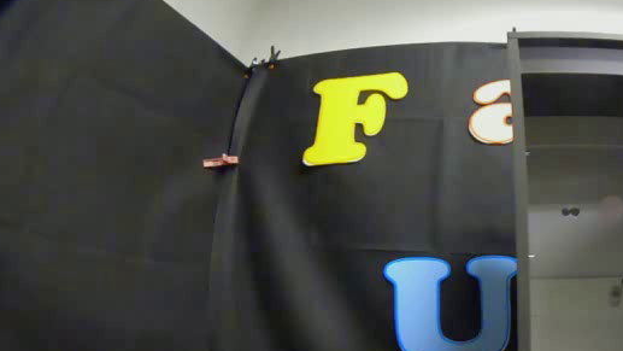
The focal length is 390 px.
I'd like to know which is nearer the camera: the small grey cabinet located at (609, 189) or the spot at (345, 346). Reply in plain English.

Should be the small grey cabinet located at (609, 189).

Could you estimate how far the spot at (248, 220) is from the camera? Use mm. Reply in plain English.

The spot at (248, 220) sits about 1065 millimeters away.

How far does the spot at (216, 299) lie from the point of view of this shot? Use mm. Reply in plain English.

977 millimeters, roughly.

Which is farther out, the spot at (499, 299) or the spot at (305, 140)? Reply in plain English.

My answer is the spot at (305, 140).

